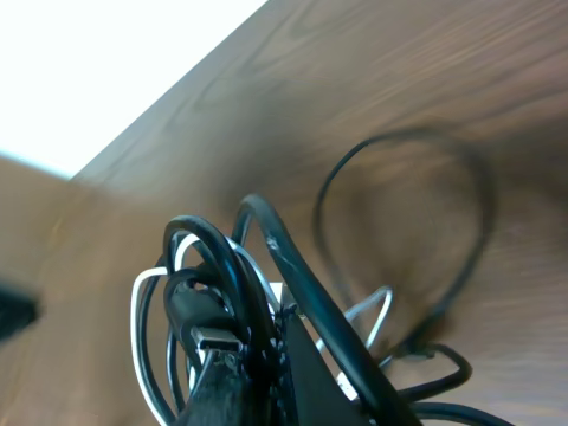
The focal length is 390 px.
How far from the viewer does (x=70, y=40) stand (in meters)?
0.587

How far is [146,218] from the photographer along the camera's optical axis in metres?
0.577

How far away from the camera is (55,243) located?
87.8 cm

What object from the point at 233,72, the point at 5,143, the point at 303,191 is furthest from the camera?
the point at 5,143

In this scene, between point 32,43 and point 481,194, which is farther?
point 32,43

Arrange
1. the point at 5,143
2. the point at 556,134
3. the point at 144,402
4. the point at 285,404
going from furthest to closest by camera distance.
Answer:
the point at 5,143 > the point at 144,402 > the point at 556,134 > the point at 285,404

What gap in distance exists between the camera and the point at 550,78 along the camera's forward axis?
0.248 metres

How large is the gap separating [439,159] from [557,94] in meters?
0.074

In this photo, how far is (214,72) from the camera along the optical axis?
572 mm

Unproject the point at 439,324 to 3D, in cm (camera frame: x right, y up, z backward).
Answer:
(9.6, -6.9, -24.5)

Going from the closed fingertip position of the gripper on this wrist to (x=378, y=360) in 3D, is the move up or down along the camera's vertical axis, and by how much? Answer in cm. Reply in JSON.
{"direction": "down", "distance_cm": 6.5}

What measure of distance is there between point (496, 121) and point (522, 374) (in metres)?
0.154

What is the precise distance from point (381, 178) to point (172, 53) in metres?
0.467

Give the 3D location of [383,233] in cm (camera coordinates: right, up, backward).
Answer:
(7.3, -1.5, -29.2)

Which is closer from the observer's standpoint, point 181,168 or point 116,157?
point 181,168

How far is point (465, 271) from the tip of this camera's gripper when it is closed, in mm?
192

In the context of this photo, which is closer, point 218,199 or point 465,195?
point 465,195

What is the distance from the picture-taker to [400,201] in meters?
0.291

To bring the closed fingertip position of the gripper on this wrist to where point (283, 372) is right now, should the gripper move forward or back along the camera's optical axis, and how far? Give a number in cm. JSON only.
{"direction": "back", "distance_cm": 2.4}

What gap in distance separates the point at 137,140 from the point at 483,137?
609 millimetres

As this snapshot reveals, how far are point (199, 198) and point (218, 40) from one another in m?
0.276

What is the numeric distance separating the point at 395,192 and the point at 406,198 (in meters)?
0.011

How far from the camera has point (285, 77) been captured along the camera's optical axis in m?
0.440

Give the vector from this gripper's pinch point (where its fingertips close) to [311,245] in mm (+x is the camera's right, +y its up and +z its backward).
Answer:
(31, 6, -241)

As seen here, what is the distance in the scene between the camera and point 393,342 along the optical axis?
0.857 ft

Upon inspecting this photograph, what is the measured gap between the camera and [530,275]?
0.222 metres

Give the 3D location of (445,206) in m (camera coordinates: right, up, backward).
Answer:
(0.108, 0.004, -0.267)
